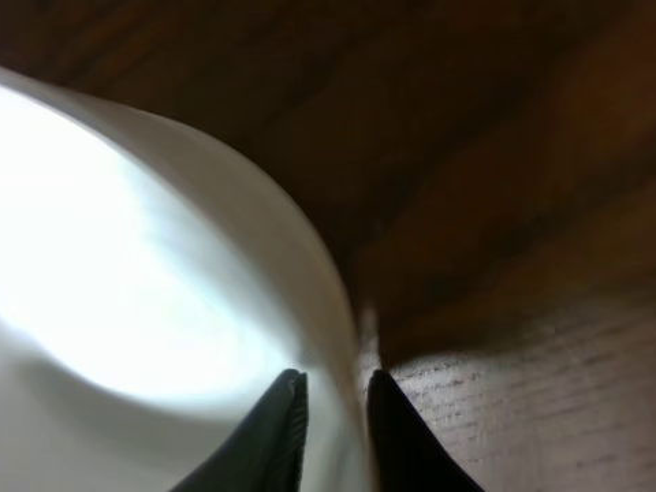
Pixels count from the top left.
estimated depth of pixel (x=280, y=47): 83 millimeters.
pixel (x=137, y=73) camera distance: 90 millimeters.
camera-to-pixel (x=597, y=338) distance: 89 millimeters.
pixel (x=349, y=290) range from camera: 97 millimeters.
